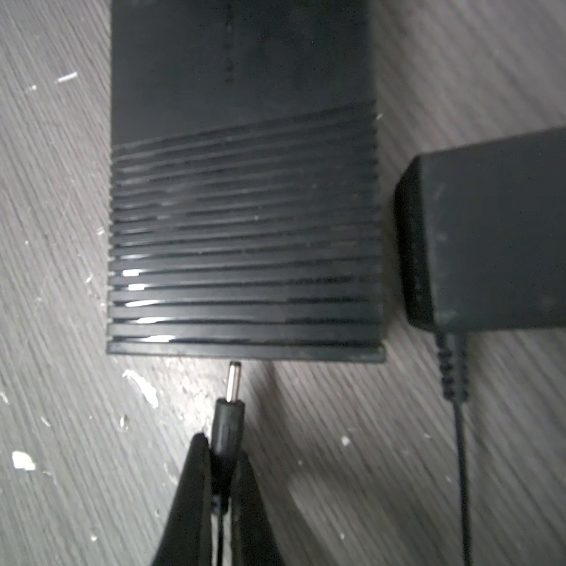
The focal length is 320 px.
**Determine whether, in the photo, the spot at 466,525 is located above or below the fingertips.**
Below

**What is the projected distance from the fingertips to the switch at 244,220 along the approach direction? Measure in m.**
0.015 m

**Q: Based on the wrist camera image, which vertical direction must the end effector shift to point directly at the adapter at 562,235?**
Up

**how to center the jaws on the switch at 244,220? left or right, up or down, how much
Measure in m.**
Right by 0.003 m, up by 0.065 m

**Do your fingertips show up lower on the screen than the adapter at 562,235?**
Yes

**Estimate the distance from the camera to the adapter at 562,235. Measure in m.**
0.057 m

